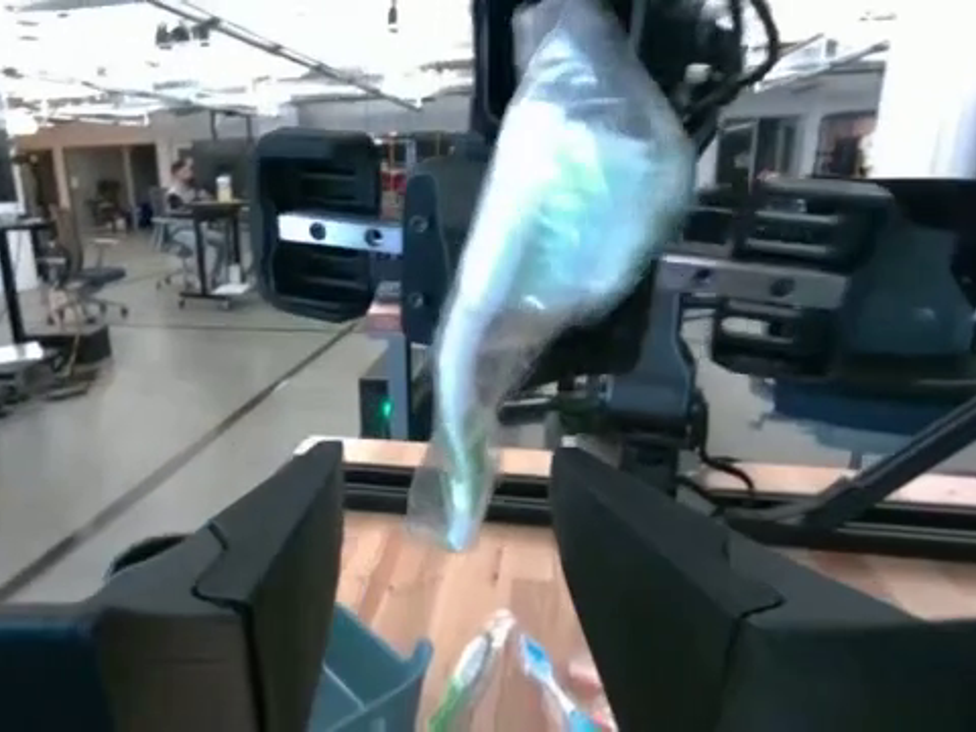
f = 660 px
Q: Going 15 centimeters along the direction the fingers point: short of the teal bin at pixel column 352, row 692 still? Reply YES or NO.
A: YES
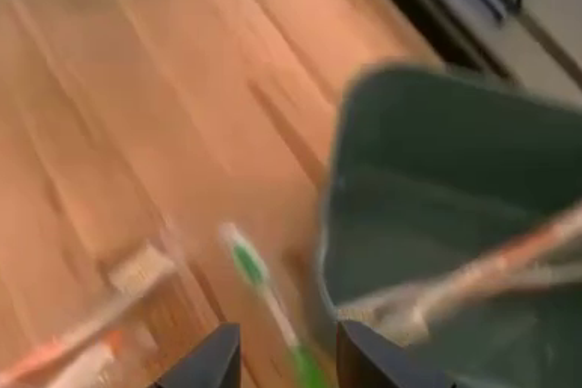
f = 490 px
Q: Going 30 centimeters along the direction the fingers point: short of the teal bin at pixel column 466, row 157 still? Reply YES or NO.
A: NO
